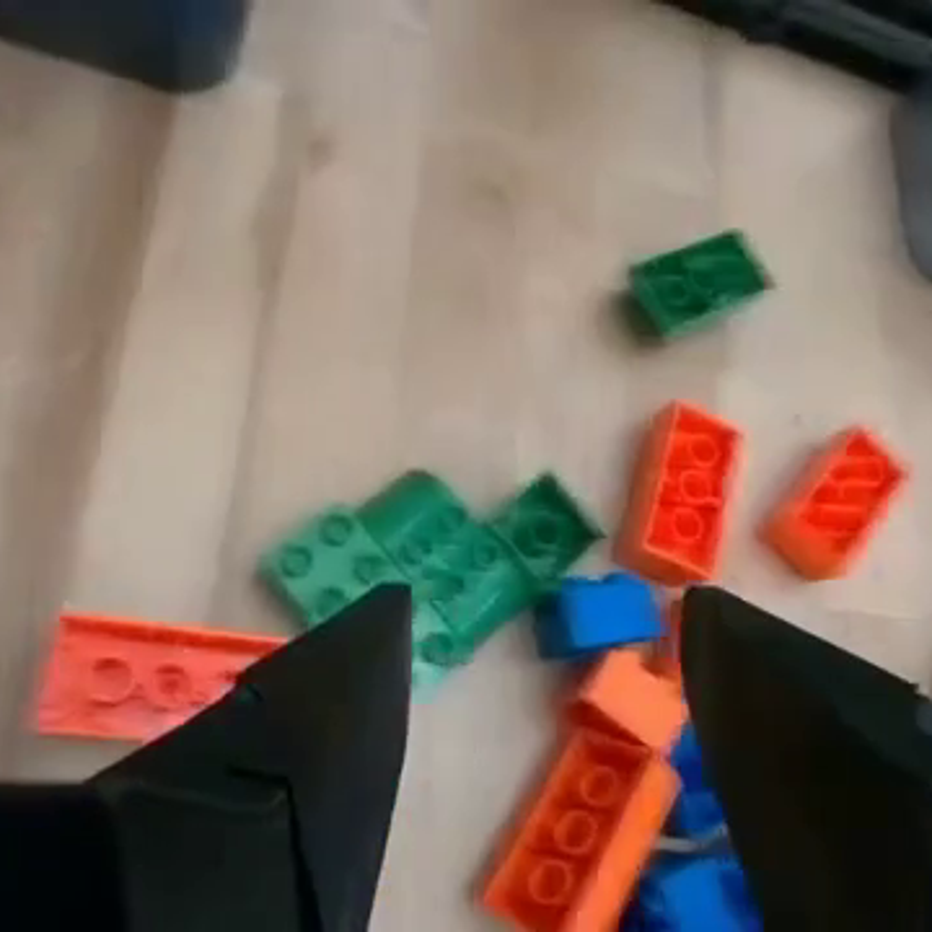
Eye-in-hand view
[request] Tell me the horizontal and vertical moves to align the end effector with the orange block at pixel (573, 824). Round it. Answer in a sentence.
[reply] Along its own axes, the gripper should go toward the orange block at pixel (573, 824) by 2 centimeters to the right and 14 centimeters down.
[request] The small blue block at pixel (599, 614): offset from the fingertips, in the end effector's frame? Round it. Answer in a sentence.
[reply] You'd move 3 centimeters to the right, 8 centimeters down and 14 centimeters forward.
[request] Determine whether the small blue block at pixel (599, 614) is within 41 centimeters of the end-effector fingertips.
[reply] yes
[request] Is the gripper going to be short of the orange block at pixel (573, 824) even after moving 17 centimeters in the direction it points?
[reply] no
